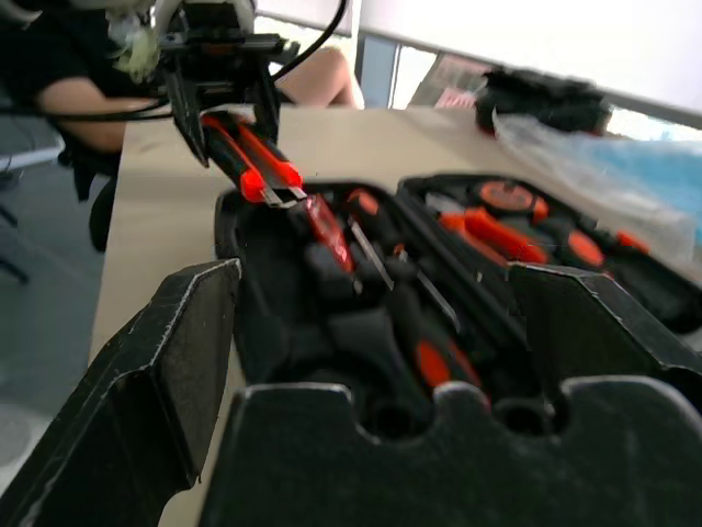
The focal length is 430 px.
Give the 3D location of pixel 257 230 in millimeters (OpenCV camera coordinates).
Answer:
(-66, -20, 307)

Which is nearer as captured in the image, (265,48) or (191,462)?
(191,462)

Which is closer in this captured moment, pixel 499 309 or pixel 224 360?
pixel 224 360

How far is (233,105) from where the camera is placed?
0.321 meters

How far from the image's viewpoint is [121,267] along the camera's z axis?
0.923 feet

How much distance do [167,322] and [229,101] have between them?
10.65 inches

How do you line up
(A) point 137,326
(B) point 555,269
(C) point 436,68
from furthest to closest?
(C) point 436,68
(B) point 555,269
(A) point 137,326

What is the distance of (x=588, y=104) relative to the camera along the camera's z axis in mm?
635

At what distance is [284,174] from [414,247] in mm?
99

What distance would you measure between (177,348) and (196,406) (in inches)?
0.47

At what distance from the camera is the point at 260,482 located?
40 millimetres

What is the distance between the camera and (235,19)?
0.278 meters

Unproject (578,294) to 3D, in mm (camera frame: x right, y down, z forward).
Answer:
(38, 6, 73)

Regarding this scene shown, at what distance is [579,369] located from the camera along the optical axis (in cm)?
7.4

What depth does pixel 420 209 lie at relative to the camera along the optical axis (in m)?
0.340

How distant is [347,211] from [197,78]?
0.137 m

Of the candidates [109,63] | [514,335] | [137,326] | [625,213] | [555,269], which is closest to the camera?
[137,326]

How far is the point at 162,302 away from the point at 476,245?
0.843 feet

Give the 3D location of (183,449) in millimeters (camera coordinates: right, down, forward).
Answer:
(-25, 29, 64)

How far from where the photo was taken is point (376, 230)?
1.011 feet

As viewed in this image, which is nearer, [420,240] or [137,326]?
[137,326]

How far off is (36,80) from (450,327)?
927mm

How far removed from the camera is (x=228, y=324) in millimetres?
92
